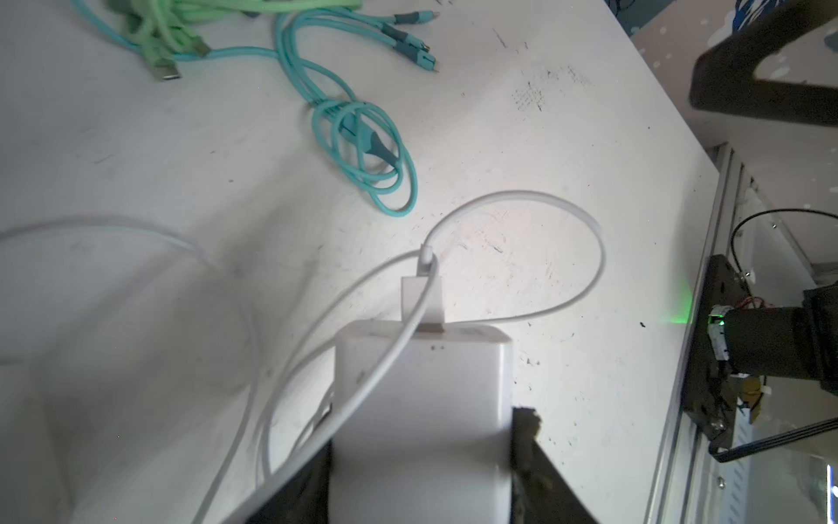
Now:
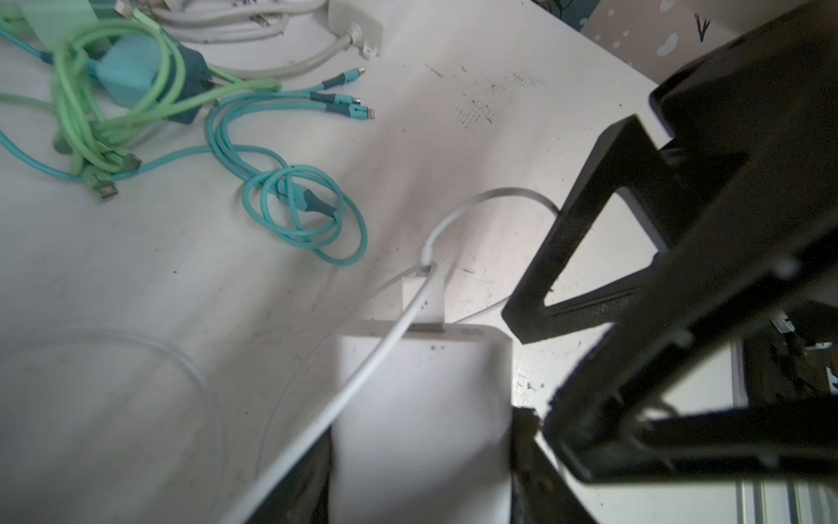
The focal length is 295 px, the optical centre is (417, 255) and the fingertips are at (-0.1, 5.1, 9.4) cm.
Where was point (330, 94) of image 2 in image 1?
[402, 32]
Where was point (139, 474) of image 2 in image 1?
[186, 372]
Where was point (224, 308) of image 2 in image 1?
[277, 230]
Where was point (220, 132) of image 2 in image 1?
[289, 38]
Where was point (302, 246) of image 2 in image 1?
[361, 188]
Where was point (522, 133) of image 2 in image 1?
[564, 130]
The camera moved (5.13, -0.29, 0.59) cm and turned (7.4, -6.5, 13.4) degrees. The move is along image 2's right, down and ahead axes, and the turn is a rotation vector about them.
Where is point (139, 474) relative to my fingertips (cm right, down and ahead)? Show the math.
Match in image 1: (186, 372)
Lens distortion: small
Corrected for the turn = (186, 372) rotated by (-7.4, 6.5, -13.4) degrees = (258, 455)
Disparity in x = 258 - 139 = 119 px
Pixels from centre = 258 - 417 = -159 px
Depth = (focal length · move right - pixels from centre · move ahead) / disparity = (295 · 5.13 - (-159) · 0.59) / 119 = (1513.35 - (-93.81)) / 119 = 1607.16 / 119 = 13.5 cm
Right of the camera ≈ -12.8 cm
Down from the camera ≈ 9.4 cm
From the fingertips = (right, down, depth) - fingertips = (-12.8, 9.4, 13.5) - (-0.1, 5.1, 9.4) = (-12.7, 4.3, 4.1) cm
Between the fingers? no
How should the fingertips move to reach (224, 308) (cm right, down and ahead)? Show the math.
Match in image 1: (277, 230)
Lens distortion: small
Corrected for the turn = (277, 230) rotated by (-7.4, 6.5, -13.4) degrees = (318, 296)
Disparity in x = 318 - 224 = 94 px
Pixels from centre = 318 - 417 = -99 px
Depth = (focal length · move right - pixels from centre · move ahead) / disparity = (295 · 5.13 - (-99) · 0.59) / 94 = (1513.35 - (-58.41)) / 94 = 1571.76 / 94 = 16.7 cm
Right of the camera ≈ -11.0 cm
Down from the camera ≈ 2.8 cm
From the fingertips = (right, down, depth) - fingertips = (-11.0, 2.8, 16.7) - (-0.1, 5.1, 9.4) = (-10.9, -2.3, 7.3) cm
Between the fingers? no
